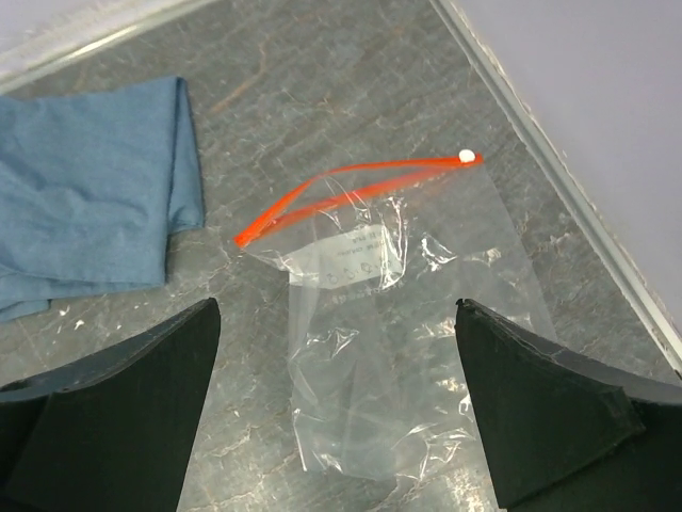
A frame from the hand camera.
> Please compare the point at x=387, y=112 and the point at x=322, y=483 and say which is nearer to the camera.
point at x=322, y=483
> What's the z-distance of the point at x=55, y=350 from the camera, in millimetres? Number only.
424
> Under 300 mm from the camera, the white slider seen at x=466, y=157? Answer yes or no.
no
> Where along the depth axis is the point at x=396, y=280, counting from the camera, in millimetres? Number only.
399
